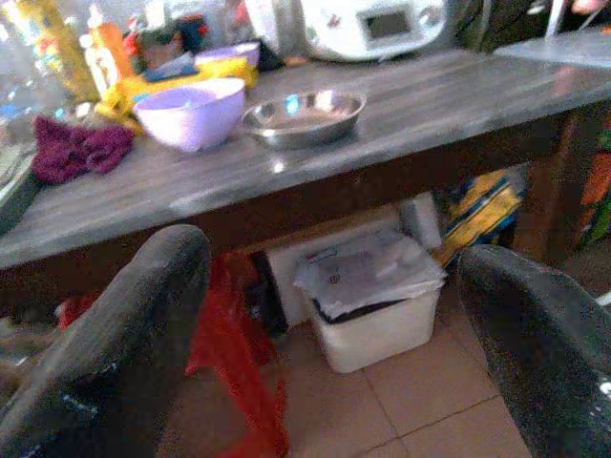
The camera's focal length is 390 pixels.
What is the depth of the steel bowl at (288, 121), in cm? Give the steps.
Real span ≈ 13.7 cm
Edge pixels: (243, 126), (358, 114)
Apparent span = √((358 - 243)² + (126 - 114)²) = 116 px
Depth = focal length × real span / apparent span = 390 × 13.7 / 116 = 46.1 cm
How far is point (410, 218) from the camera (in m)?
1.034
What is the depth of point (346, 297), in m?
0.871
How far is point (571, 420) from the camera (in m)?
0.062
